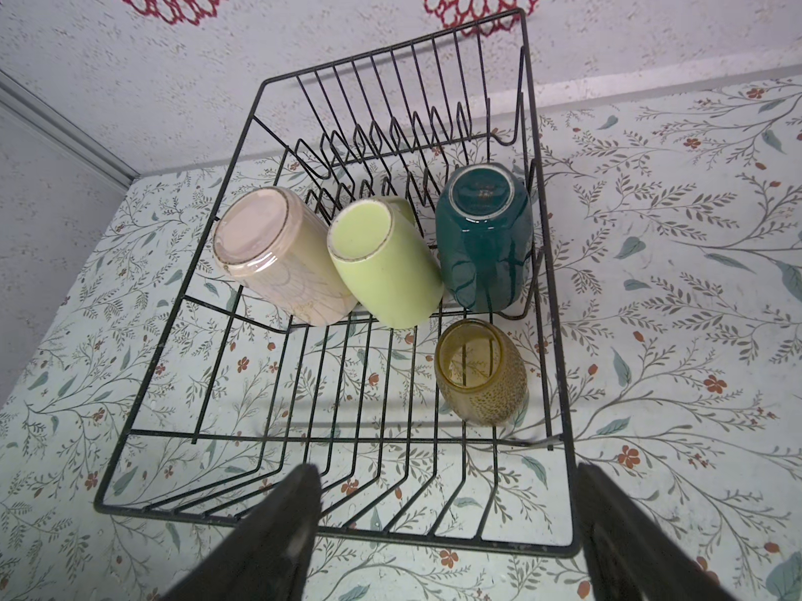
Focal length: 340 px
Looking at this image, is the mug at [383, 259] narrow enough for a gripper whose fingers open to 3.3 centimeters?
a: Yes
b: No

b

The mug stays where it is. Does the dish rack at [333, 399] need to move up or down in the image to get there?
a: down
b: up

b

